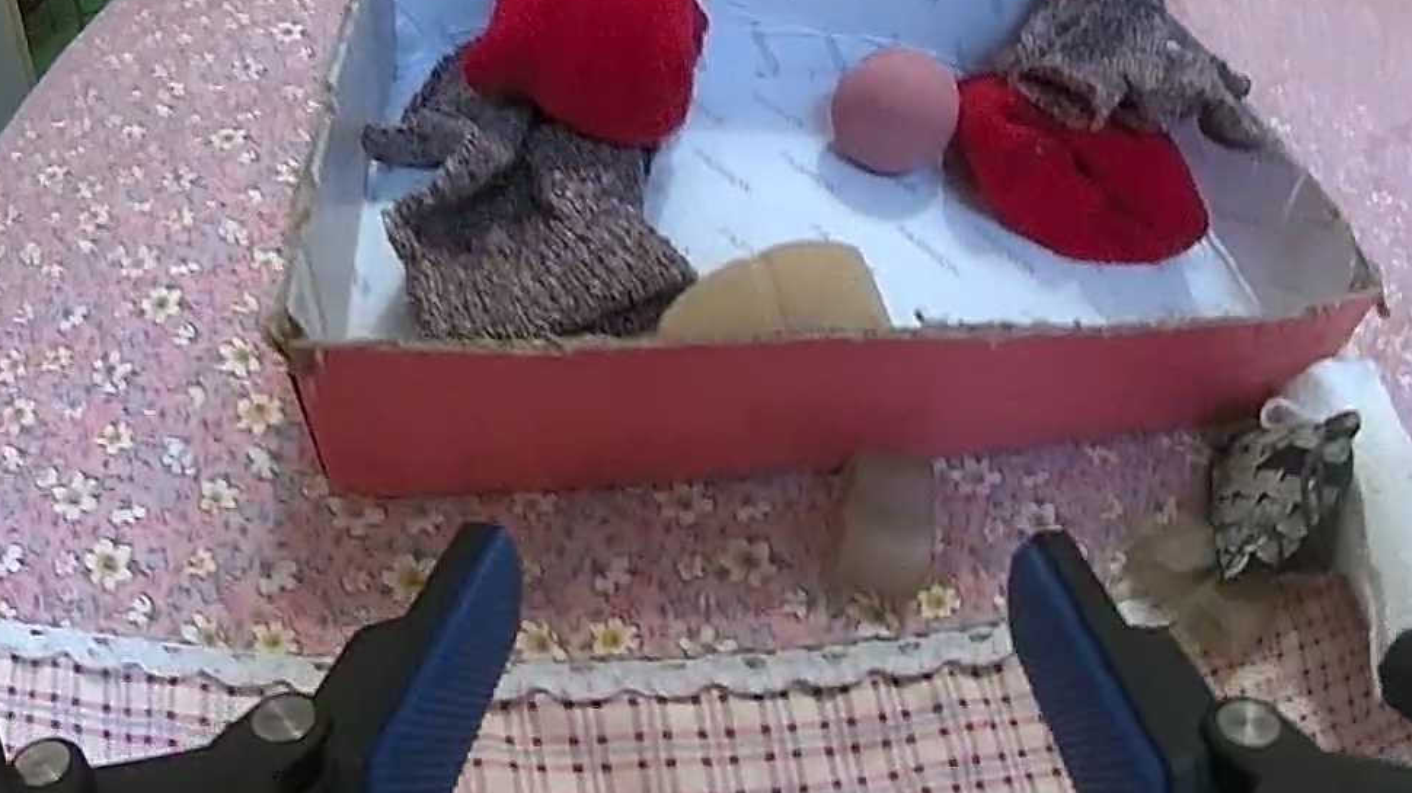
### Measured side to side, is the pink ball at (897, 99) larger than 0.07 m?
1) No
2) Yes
1

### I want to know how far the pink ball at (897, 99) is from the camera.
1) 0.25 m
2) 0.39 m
1

